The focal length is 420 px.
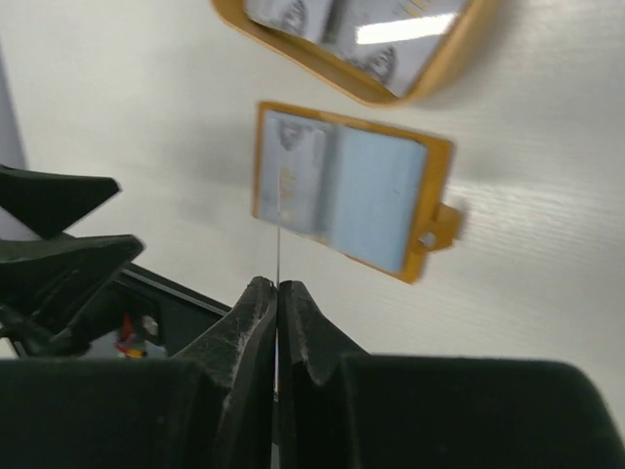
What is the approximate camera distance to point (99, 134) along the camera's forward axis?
505 millimetres

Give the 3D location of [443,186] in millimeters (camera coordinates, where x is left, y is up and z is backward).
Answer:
(-84, 31, -276)

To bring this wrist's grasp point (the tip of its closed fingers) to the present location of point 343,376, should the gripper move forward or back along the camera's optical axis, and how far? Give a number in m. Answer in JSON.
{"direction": "back", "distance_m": 0.116}

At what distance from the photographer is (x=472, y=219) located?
0.895ft

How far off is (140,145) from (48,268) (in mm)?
251

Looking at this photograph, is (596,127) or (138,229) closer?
(596,127)

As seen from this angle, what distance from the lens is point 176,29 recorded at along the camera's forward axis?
373mm

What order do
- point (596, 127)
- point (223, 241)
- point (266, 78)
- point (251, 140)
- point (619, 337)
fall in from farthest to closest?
point (223, 241) → point (251, 140) → point (266, 78) → point (619, 337) → point (596, 127)

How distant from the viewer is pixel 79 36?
465 mm

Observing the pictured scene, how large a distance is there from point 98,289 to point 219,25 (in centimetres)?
23.1

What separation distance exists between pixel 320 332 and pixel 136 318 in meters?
0.547

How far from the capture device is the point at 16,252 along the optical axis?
0.740ft

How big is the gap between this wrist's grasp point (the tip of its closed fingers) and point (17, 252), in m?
0.173

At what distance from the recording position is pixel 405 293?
31.9 cm

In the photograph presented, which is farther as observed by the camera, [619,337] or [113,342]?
[113,342]

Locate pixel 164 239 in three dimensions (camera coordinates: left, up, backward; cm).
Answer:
(17.5, -0.6, -48.7)

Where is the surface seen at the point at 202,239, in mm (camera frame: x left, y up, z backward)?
(118, -6, -444)

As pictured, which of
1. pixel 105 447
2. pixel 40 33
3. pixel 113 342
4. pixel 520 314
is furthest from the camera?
pixel 113 342

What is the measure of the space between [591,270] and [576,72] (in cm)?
10.7

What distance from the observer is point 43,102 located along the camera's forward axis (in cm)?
56.4

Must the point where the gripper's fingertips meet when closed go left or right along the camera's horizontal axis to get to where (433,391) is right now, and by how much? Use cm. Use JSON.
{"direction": "right", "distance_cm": 2.2}

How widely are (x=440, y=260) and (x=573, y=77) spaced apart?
5.12 inches

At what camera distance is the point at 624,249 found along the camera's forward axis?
0.761 feet

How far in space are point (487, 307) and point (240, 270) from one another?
0.234m

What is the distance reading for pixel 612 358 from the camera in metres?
0.252

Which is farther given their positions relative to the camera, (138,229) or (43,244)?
(138,229)

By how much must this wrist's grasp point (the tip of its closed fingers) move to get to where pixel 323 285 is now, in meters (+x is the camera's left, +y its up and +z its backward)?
(-0.021, -0.026, -0.216)
